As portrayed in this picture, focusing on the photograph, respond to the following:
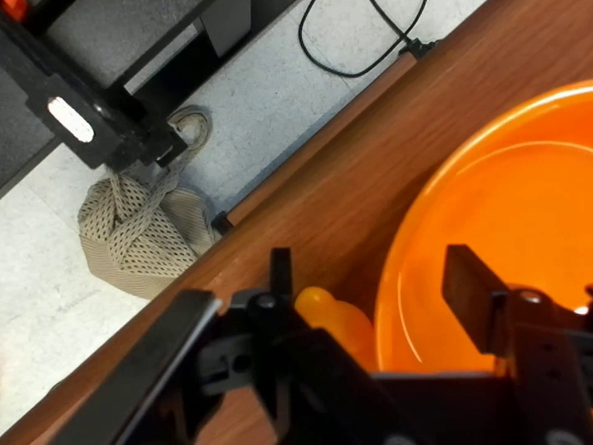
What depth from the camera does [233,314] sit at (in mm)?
126

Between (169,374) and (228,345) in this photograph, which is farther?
(228,345)

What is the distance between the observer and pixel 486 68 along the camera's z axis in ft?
0.561

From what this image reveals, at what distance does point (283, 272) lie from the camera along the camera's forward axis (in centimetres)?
14.2

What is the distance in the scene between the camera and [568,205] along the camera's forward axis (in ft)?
0.632

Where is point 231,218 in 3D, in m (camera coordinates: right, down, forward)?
(-0.120, -0.007, 0.839)

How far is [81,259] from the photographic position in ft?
2.921

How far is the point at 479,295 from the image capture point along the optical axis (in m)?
0.141

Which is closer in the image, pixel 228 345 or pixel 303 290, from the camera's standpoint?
pixel 228 345

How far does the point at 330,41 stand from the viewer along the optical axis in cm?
85.0

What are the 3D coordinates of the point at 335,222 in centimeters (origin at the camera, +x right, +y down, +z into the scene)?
(1.5, 0.0, 17.5)

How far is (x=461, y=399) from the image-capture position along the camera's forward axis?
0.089 metres

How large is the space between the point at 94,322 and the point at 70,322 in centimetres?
4.7

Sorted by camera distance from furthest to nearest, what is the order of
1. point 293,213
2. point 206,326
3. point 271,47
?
point 271,47 > point 293,213 > point 206,326

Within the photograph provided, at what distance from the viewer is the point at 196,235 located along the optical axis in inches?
32.42

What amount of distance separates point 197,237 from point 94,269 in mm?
188

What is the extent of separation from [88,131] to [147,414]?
108 mm

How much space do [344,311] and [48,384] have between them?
0.974 meters

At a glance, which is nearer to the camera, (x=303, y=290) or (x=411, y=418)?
(x=411, y=418)

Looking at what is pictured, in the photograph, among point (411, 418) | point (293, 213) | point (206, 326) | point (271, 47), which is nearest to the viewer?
point (411, 418)

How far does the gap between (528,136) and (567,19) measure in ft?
0.154

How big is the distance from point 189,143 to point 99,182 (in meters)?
0.174

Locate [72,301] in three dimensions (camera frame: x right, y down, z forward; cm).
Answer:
(-44.6, 15.7, 90.4)
